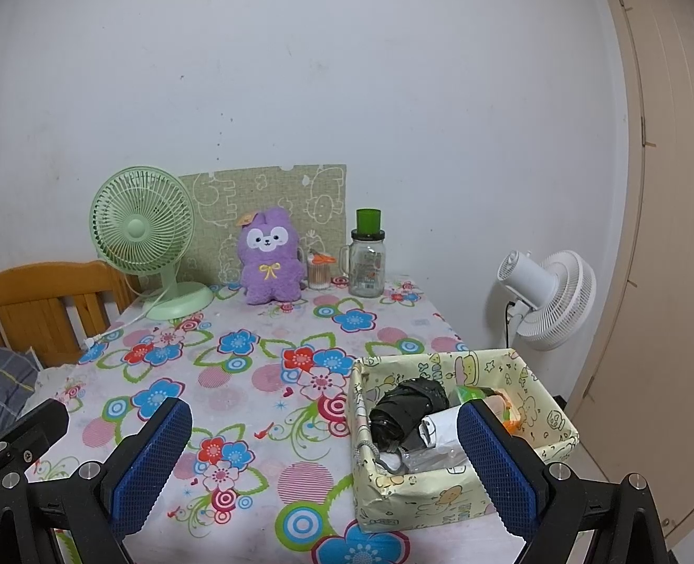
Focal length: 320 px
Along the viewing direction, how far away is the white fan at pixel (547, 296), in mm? 729 millimetres.
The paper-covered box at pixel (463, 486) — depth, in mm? 189 millimetres.
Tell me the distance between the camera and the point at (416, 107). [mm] 710 millimetres.
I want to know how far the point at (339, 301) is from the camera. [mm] 693 millimetres.
